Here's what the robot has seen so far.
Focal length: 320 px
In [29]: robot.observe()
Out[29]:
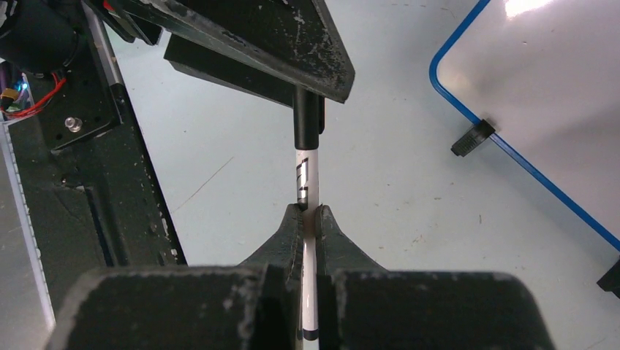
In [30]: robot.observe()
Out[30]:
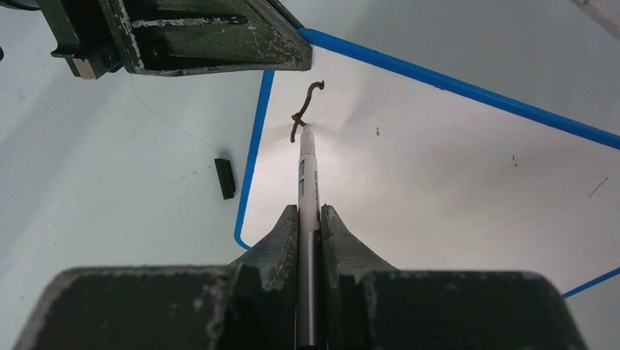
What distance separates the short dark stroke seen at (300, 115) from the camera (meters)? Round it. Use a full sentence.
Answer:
The short dark stroke seen at (300, 115) lies at roughly 0.18 meters from the camera.
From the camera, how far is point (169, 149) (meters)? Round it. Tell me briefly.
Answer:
Measured from the camera, point (169, 149) is 0.32 meters away.
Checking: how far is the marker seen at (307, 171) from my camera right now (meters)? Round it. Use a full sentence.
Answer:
The range from the camera to the marker seen at (307, 171) is 0.16 meters.
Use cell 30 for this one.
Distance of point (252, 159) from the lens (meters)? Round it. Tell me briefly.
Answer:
From the lens, point (252, 159) is about 0.21 meters away.
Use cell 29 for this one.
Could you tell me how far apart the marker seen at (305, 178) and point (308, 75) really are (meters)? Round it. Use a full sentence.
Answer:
In the real scene, the marker seen at (305, 178) and point (308, 75) are separated by 0.04 meters, point to point.
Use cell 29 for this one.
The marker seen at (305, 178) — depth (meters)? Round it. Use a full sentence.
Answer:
The marker seen at (305, 178) has a depth from the camera of 0.14 meters.
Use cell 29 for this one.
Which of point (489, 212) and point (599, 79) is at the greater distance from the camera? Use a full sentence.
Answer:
Comparing point (489, 212) with point (599, 79), the object at greater depth is point (489, 212).
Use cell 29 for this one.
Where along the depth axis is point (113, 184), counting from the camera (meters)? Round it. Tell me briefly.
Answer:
Point (113, 184) appears at a camera distance of 0.29 meters.
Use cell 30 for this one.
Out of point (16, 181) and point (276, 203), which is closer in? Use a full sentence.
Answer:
For point (16, 181) versus point (276, 203), closer to the camera is point (276, 203).
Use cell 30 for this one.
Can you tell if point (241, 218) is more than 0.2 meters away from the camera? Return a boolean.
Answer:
true
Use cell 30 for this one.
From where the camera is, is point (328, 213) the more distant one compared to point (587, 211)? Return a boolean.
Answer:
false
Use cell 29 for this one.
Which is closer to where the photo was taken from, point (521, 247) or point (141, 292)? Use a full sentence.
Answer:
Checking point (521, 247) against point (141, 292), the one with less depth is point (141, 292).
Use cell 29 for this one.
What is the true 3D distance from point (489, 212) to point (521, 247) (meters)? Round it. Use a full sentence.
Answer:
A straight line from point (489, 212) to point (521, 247) would be 0.04 meters long.
